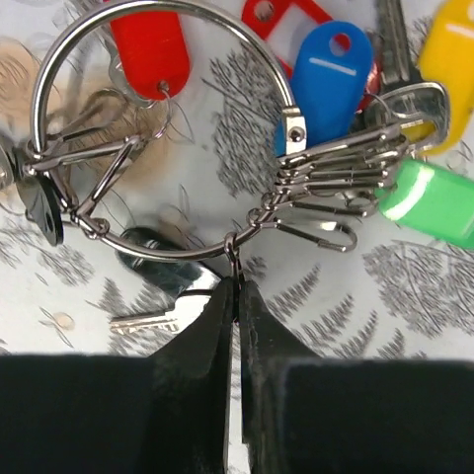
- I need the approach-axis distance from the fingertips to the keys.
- 1.1 in.
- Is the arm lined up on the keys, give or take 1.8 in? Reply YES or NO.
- NO.
